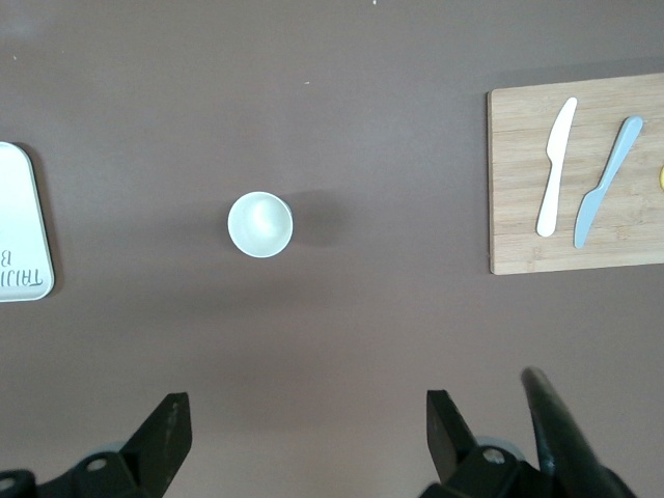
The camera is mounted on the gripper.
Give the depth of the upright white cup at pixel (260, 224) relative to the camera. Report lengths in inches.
21 in

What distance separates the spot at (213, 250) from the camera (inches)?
22 in

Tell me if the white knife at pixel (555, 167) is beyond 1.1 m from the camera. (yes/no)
No

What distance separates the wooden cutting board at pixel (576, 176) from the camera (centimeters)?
51 cm

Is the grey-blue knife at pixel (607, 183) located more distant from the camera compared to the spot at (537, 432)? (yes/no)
Yes

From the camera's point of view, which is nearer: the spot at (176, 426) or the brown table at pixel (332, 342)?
The spot at (176, 426)

